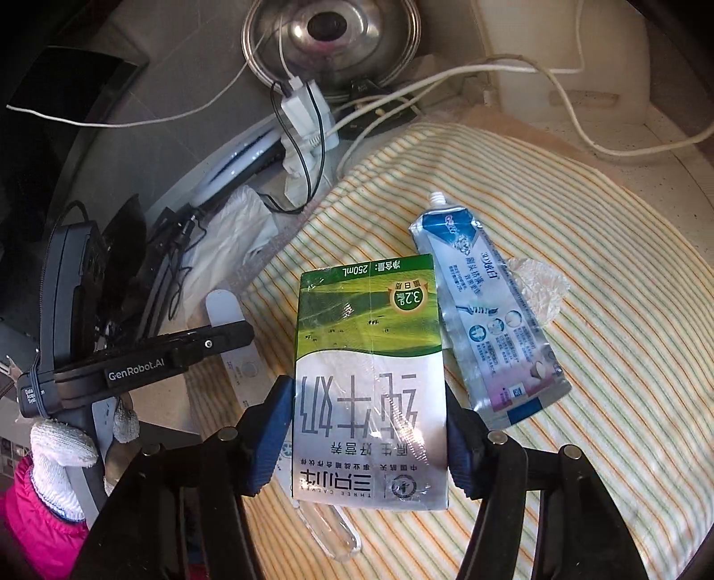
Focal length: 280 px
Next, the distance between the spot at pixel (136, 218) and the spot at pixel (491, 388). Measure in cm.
59.8 cm
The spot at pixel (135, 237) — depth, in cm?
37.7 cm
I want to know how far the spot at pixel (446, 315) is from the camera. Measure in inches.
6.6 in
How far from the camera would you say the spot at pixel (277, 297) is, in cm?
24.2 cm
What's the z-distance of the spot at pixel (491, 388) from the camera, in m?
0.139 m
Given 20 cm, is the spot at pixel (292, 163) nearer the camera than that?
nope
